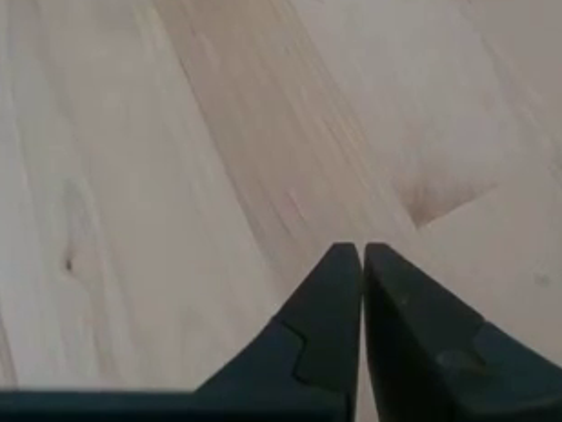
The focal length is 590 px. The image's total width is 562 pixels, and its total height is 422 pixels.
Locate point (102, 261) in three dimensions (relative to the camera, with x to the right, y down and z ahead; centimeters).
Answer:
(-6.1, 1.7, 20.8)

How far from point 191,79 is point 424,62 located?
8.4 centimetres

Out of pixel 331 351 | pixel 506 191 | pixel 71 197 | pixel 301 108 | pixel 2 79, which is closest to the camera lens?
pixel 331 351

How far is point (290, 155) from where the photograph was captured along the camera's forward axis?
0.195 meters

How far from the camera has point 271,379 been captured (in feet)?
0.200

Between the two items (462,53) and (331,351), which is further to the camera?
(462,53)

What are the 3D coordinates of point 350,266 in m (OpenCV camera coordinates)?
(0.011, 0.009, 0.093)

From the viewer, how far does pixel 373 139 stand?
0.612 ft

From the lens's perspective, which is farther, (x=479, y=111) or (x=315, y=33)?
(x=315, y=33)

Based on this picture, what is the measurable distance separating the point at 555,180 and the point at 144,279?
0.133 metres

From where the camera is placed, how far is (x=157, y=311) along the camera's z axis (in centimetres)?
19.6

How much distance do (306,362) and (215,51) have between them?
0.171 m

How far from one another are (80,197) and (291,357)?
17.1cm

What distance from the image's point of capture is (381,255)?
97 millimetres

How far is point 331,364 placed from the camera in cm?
6.4

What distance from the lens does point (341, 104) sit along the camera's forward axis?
0.635 ft

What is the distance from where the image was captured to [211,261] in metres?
0.194

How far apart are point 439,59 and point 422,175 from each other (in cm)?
4.0

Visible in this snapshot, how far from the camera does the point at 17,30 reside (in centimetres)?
25.2

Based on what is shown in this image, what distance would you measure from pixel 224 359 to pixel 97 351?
46mm

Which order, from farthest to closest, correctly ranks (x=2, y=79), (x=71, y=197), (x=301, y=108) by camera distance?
1. (x=2, y=79)
2. (x=71, y=197)
3. (x=301, y=108)

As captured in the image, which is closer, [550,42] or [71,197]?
[550,42]

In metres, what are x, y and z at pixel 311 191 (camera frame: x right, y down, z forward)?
(0.010, -0.006, 0.189)
